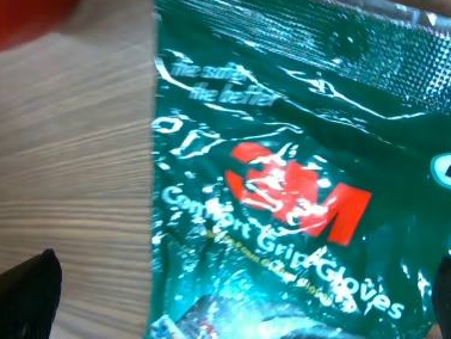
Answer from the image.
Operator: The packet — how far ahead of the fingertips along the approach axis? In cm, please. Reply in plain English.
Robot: The gripper's remaining advance to be level with the packet is 4.5 centimetres.
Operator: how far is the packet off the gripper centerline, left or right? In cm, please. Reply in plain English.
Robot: In the left-right direction, the packet is displaced from the claw by 4.1 centimetres to the right.
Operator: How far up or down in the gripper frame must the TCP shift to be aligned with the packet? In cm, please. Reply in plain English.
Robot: The up/down offset of the packet from the tool axis, in the end effector's frame, is 1.9 centimetres up.
